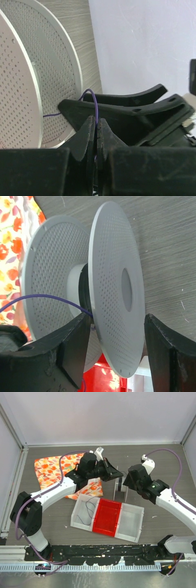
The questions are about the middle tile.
Which is the more faraway one, the surface at (144, 204) or the surface at (124, 304)?
The surface at (144, 204).
Tell me the distance from the camera to the surface at (75, 323). Measure in millimeters.
119 mm.
what depth is the surface at (156, 352) at
Measure in millimeters.
96 mm.
Are the camera and the surface at (57, 267) less than 400 mm apart? Return a boolean.
True
Camera distance of the surface at (131, 205), in millimeters?
316 mm.
Find the distance between the surface at (187, 243) and the camera. Measure in millimeters.
275 mm.
